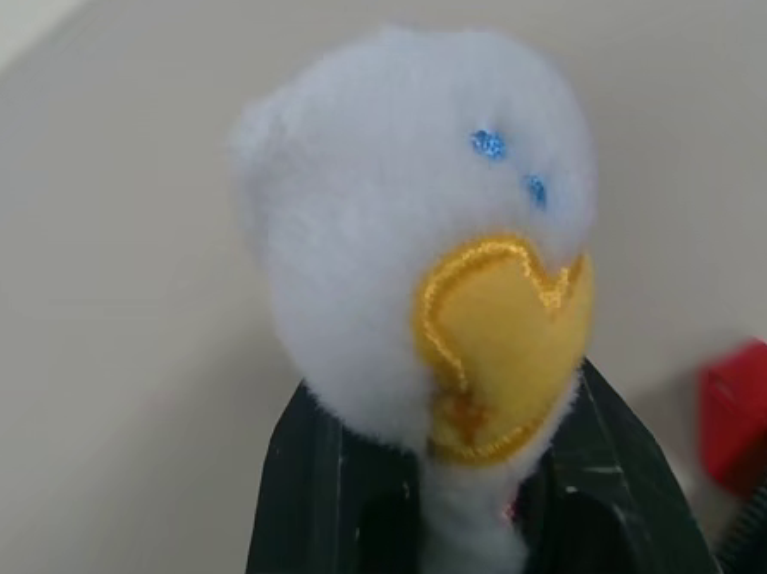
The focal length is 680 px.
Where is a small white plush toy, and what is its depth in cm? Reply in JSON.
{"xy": [418, 174], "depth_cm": 6.3}
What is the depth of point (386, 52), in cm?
6.9
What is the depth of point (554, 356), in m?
0.06
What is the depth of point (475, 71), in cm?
6.9
